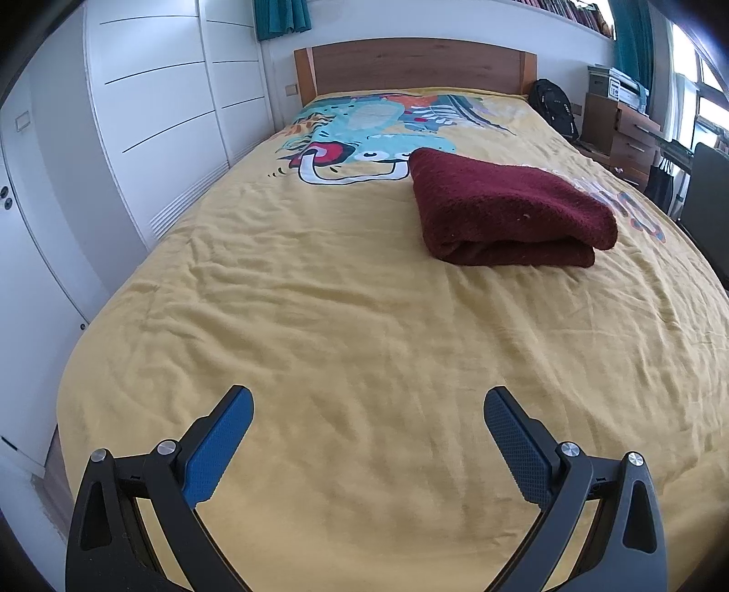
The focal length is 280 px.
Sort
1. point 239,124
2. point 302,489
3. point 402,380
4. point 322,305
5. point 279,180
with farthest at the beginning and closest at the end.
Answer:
point 239,124
point 279,180
point 322,305
point 402,380
point 302,489

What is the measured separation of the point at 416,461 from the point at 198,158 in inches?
55.80

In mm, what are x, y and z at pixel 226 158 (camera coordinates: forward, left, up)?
(1223, 743, 799)

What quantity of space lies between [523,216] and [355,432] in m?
0.298

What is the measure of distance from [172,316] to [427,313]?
13.43 inches

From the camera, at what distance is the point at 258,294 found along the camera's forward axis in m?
0.344

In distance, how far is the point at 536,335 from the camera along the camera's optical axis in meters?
0.253

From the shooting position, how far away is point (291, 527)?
0.523ft

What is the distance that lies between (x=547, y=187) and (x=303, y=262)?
1.240 ft

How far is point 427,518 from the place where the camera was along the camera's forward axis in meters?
0.160

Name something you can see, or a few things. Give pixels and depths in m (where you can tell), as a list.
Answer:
- wooden headboard (410, 64)
- yellow bedspread (319, 319): 0.306 m
- dark red fleecy cloth (506, 210): 0.285 m

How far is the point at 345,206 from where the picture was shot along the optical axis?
47.0 centimetres

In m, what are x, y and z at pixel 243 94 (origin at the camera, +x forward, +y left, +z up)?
(1.213, 0.735, 1.293)

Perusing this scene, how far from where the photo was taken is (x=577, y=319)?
25.5cm

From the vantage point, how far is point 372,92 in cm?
131.2

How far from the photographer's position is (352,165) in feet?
1.957

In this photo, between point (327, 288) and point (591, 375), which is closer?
point (591, 375)

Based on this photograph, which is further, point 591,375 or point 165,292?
point 165,292
